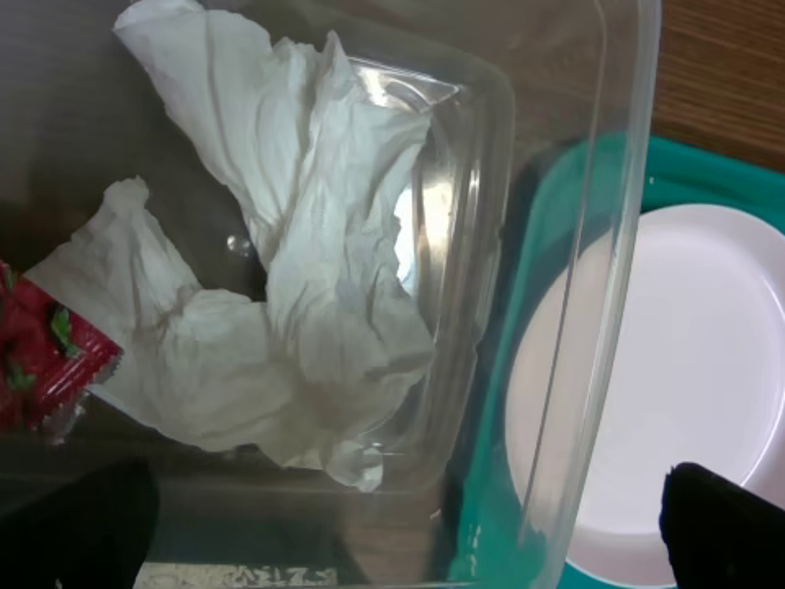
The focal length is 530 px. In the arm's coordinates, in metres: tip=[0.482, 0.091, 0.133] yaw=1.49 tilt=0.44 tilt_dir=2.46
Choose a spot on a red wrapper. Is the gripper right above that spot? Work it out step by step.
Red wrapper: at (15, 354)
Spot straight below the gripper: (335, 358)
Error right in the image ≈ -0.101 m
Error up in the image ≈ 0.007 m
Image right, in the arm's axes = (cos(yaw), sin(yaw)) = (cos(1.49), sin(1.49)) = (0.081, 0.997)
Image up, in the arm's axes = (-sin(yaw), cos(yaw)) = (-0.997, 0.081)
Move = error right * image right + error up * image up = -0.101 * (0.081, 0.997) + 0.007 * (-0.997, 0.081) = (-0.015, -0.100) m
Target = tip + move = (0.482, 0.091) + (-0.015, -0.100) = (0.467, -0.009) m
Length of the move = sqrt((-0.015)^2 + (-0.100)^2) = 0.101 m
Lined up (within 0.02 m)? 0.101 >= 0.02, so no
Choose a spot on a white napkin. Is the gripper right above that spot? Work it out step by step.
White napkin: at (285, 373)
Spot straight below the gripper: (335, 358)
Error right in the image ≈ -0.019 m
Error up in the image ≈ -0.006 m
Image right, in the arm's axes = (cos(yaw), sin(yaw)) = (cos(1.49), sin(1.49)) = (0.081, 0.997)
Image up, in the arm's axes = (-sin(yaw), cos(yaw)) = (-0.997, 0.081)
Move = error right * image right + error up * image up = -0.019 * (0.081, 0.997) + (-0.006) * (-0.997, 0.081) = (0.004, -0.019) m
Target = tip + move = (0.482, 0.091) + (0.004, -0.019) = (0.486, 0.072) m
Length of the move = sqrt(0.004^2 + (-0.019)^2) = 0.019 m
Lined up (within 0.02 m)? 0.019 < 0.02, so yes
